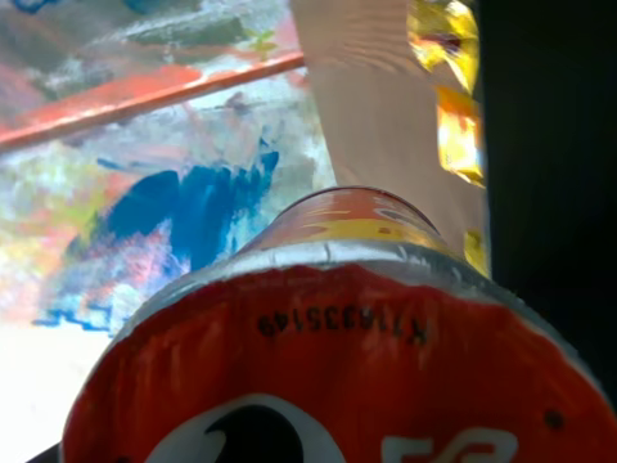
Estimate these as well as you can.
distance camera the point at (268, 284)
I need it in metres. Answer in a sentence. Along the camera's viewing axis, the point at (268, 284) is 0.052 metres out.
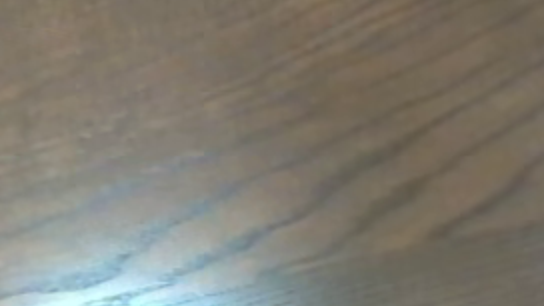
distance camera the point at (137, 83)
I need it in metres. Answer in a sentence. Along the camera's viewing axis, the point at (137, 83) is 0.301 metres out.
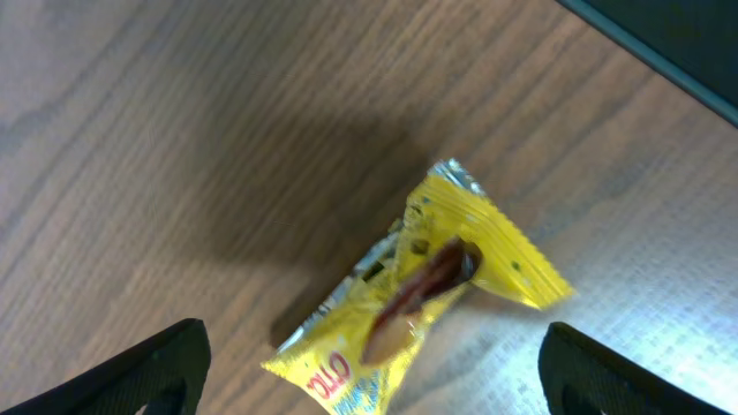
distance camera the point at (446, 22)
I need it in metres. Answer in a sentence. Along the camera's viewing axis, the point at (446, 22) is 0.141 metres out.
